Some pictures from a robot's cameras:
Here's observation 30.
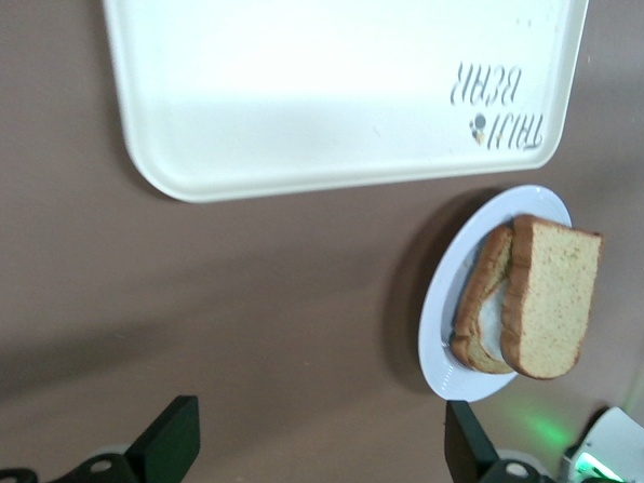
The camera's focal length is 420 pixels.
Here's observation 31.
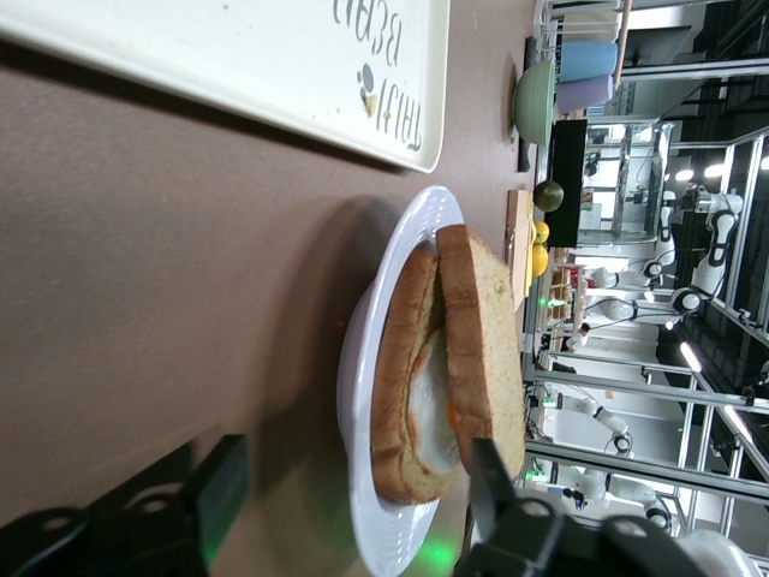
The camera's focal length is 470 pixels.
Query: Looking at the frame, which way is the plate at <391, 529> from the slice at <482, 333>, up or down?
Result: down
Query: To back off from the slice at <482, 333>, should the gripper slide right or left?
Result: left
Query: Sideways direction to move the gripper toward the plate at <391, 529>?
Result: right
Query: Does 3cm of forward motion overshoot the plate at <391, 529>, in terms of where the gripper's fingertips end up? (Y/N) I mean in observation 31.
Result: N.
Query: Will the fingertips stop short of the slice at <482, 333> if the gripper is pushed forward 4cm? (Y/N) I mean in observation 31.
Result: Y.
